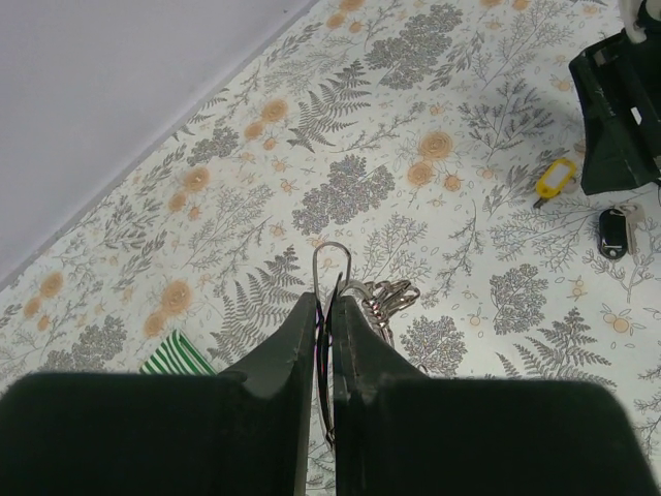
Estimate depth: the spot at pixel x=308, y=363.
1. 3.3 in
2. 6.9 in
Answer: 1
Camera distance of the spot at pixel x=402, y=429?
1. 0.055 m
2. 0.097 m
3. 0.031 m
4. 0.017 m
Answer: 3
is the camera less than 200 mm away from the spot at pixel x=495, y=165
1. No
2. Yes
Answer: 1
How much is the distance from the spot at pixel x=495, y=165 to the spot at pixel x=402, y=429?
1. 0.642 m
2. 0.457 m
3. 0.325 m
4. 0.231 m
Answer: 2
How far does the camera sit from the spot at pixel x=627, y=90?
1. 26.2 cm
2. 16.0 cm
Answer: 1
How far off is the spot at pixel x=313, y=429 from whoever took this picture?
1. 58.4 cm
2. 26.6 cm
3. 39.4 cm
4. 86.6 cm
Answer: 3
